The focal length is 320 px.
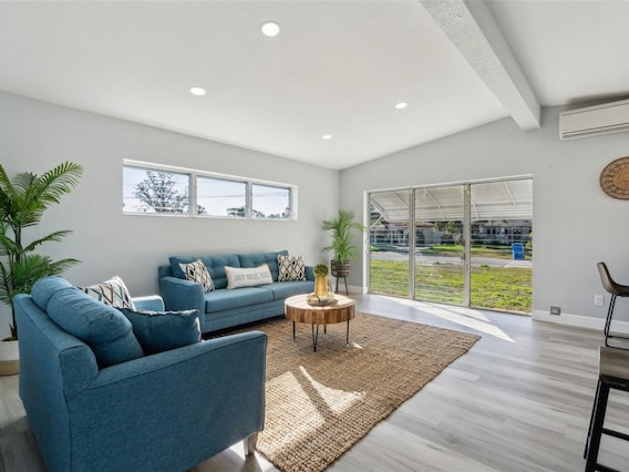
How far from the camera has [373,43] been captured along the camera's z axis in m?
2.70

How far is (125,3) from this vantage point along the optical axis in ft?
6.99

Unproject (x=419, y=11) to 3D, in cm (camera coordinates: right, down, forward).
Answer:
(77, -164, 236)

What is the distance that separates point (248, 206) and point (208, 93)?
6.93 feet

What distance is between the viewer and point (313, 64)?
2.95 meters

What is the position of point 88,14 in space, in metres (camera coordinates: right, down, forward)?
(-1.52, -1.48, 2.20)

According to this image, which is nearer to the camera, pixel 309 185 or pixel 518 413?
pixel 518 413

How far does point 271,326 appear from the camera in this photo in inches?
164

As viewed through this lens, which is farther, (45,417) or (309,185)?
(309,185)

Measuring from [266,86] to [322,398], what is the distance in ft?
9.45

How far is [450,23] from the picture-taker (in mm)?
2167

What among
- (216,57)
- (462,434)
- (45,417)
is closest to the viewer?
(45,417)

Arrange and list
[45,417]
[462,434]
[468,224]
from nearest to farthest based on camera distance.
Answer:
1. [45,417]
2. [462,434]
3. [468,224]

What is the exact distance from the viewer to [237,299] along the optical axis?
3.80 meters

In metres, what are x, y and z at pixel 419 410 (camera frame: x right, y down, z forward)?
(0.71, 1.18, 2.17)

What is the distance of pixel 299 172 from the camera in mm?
5869

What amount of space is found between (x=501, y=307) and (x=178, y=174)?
16.6 ft

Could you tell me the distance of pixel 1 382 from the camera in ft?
8.72

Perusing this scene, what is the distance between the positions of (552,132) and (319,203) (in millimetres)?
3726

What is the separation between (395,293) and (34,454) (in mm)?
5166

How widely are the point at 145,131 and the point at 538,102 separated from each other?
494 centimetres

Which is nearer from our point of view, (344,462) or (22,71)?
(344,462)

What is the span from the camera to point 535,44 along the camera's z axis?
2.83 meters
